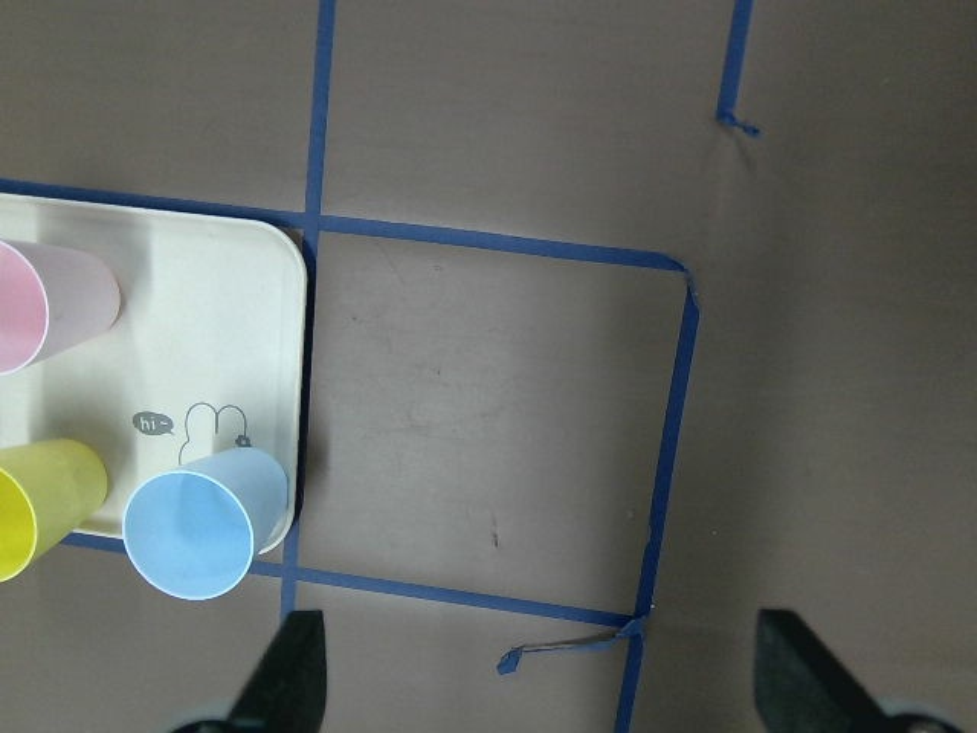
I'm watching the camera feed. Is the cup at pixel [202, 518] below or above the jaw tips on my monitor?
In the frame, the cup at pixel [202, 518] is above the jaw tips.
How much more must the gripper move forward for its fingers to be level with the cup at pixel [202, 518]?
29.0 cm from the fingertips.
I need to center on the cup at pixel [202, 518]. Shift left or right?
Left, as far as I can tell.
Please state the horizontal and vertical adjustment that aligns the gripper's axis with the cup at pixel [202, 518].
It's 20.2 cm left and 7.2 cm down in the gripper's frame.
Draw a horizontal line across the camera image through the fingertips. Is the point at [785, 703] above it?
No.
